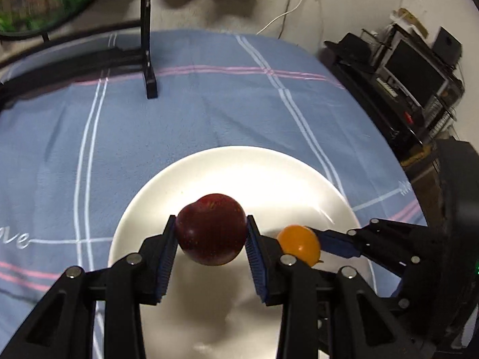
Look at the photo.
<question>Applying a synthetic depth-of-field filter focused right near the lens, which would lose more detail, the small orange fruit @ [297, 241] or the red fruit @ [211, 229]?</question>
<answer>The small orange fruit</answer>
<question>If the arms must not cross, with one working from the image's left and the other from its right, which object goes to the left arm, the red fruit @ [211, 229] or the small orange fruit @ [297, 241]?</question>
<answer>The red fruit</answer>
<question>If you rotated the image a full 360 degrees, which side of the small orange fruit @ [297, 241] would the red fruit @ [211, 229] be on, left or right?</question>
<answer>Left</answer>
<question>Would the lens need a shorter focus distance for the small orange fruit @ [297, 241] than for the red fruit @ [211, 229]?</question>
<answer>No</answer>
